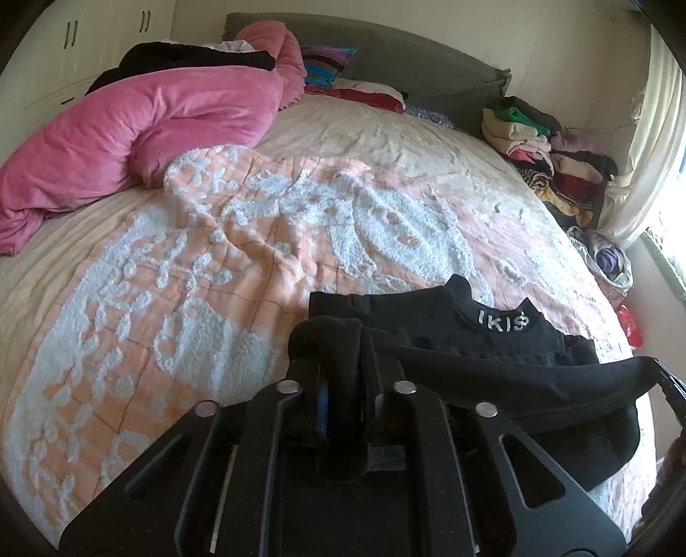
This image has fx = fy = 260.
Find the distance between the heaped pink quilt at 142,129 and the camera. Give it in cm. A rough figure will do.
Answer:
Close to 30 centimeters.
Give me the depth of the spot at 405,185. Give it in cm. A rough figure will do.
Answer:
Around 49 centimeters.
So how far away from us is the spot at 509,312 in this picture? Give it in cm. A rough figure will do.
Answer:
I'd say 26 centimeters.
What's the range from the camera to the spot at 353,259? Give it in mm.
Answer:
It's about 295 millimeters away.
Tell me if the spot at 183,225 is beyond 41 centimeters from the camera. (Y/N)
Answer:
N
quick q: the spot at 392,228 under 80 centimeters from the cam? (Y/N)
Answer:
Y
